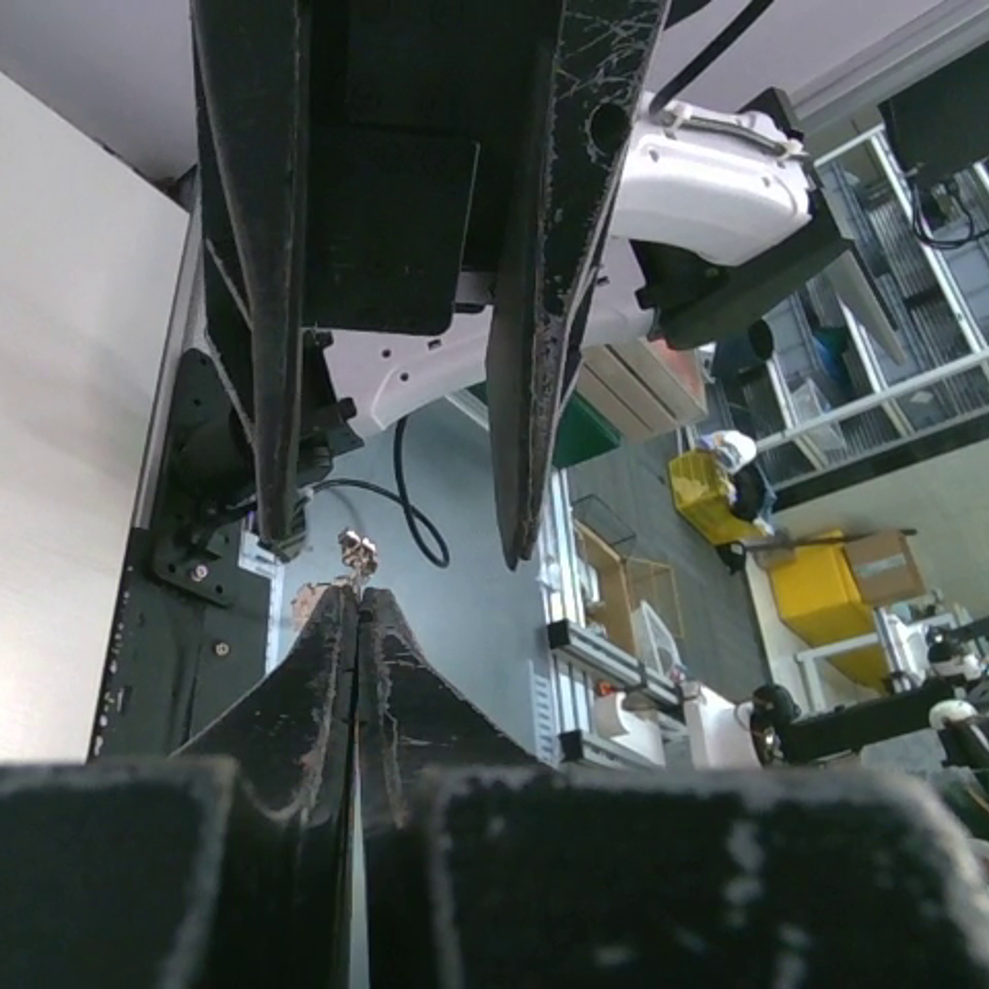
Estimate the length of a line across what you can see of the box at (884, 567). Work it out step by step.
Actual span ≈ 32.6 cm
Opposite edges: (872, 534), (896, 600)
Apparent span = sqrt((896 - 872)^2 + (600 - 534)^2) = 70 px
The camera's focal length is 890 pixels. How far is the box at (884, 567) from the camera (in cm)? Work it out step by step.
Distance = focal length * actual span / apparent span = 890 * 32.6 / 70 = 414.5 cm
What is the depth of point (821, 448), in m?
4.15
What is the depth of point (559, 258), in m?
0.16
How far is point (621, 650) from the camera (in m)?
1.01
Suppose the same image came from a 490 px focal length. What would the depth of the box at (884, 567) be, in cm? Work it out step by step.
Distance = focal length * actual span / apparent span = 490 * 32.6 / 70 = 228.2 cm
